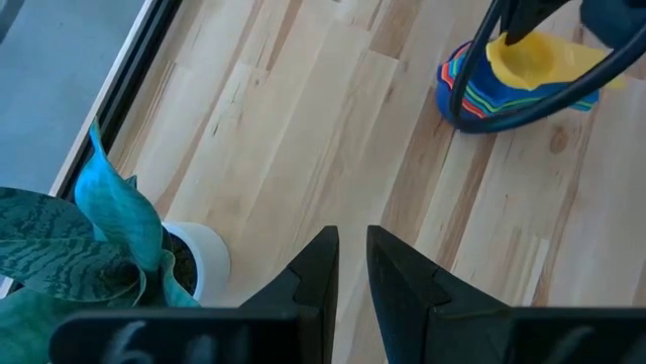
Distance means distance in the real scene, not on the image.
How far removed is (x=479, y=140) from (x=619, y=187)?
158 millimetres

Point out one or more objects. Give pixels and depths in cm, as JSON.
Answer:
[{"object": "white potted plant", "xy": [193, 255], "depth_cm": 29.0}]

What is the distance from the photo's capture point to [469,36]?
0.386 metres

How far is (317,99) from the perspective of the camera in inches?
14.99

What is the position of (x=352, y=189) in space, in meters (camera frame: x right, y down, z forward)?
(0.030, 0.005, 0.365)

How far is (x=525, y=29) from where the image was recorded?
26.3cm

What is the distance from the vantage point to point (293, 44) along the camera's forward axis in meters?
0.391

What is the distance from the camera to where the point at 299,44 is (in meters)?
0.391

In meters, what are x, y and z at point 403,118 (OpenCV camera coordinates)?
(0.089, -0.076, 0.374)

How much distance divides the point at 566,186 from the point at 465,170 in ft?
0.367

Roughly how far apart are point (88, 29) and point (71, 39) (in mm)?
88

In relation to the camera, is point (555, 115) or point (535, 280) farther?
point (555, 115)

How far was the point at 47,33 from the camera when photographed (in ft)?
4.670

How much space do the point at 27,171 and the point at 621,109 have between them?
182.4 cm

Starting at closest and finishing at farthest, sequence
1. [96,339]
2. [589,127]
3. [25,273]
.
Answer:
[96,339], [25,273], [589,127]

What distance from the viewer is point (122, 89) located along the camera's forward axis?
1.233 feet

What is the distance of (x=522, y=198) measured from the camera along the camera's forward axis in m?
0.357

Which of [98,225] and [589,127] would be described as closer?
[98,225]
